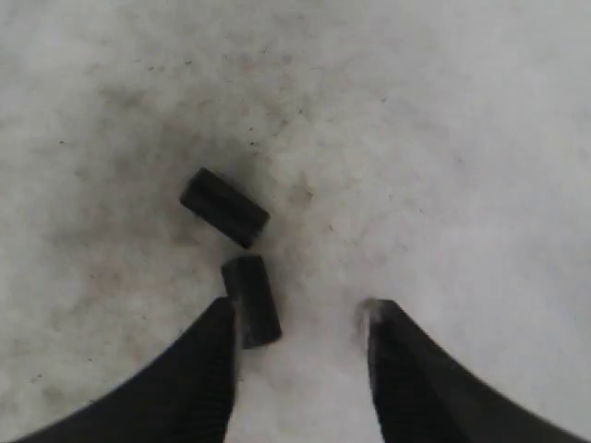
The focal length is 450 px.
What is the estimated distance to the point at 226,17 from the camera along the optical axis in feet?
0.665

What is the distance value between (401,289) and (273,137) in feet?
0.295

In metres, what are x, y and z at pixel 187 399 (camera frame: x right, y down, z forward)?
(-0.017, 0.030, 0.071)

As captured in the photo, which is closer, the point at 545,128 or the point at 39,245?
the point at 39,245

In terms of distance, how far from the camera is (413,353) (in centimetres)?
8.7

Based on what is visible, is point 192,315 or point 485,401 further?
point 192,315

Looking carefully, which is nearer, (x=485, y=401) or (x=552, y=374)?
(x=485, y=401)

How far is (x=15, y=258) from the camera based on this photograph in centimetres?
18.1

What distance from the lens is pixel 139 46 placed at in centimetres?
19.5

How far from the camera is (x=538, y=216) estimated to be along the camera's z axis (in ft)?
0.730

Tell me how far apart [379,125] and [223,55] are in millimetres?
77

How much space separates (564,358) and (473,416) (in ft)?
0.620

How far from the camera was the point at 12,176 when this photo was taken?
183 mm

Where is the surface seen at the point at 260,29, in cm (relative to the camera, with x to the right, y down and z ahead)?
(-1.6, -7.7, 20.5)

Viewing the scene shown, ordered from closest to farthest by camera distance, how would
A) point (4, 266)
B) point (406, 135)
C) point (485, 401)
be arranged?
point (485, 401)
point (4, 266)
point (406, 135)

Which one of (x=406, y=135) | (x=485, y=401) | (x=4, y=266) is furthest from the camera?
(x=406, y=135)

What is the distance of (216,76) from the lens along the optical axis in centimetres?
20.0

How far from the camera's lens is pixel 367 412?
0.662 ft

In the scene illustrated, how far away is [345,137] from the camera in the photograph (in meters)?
0.208

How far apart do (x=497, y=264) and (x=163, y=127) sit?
0.165 metres

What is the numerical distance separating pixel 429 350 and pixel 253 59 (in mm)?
154

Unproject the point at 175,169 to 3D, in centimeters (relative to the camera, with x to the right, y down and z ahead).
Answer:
(-5.1, -1.4, 19.4)

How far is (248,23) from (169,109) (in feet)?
0.173
